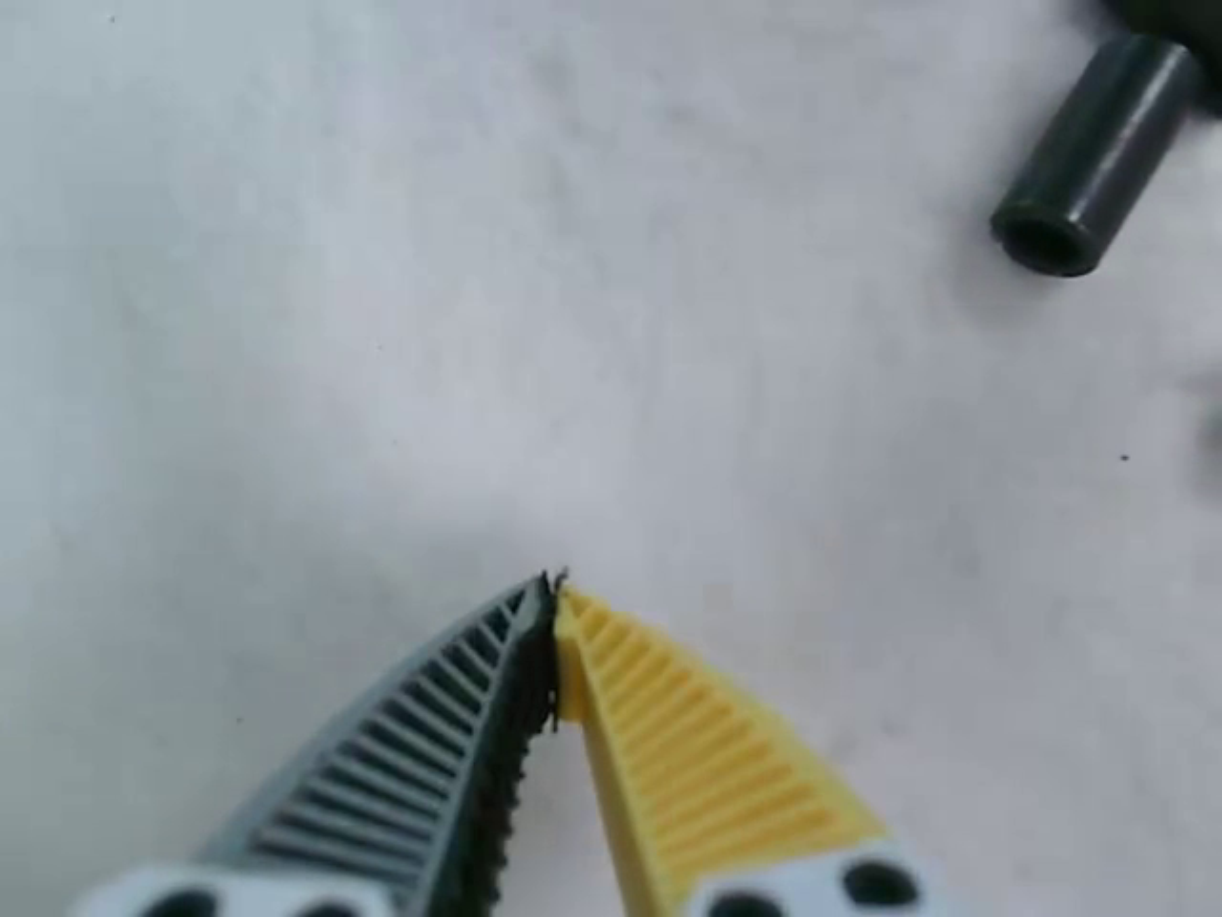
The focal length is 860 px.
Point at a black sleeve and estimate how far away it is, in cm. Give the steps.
Pixel: (1093, 157)
Edges: (1050, 124), (1146, 183)
Size in the image = √((1146 - 1050)² + (183 - 124)²) = 113 px
Physical size ≈ 1.7 cm
Depth = focal length × physical size / size in the image = 860 × 1.7 / 113 = 12.9 cm
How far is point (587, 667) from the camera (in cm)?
10.9
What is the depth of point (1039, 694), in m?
0.131
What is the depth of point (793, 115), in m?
0.152
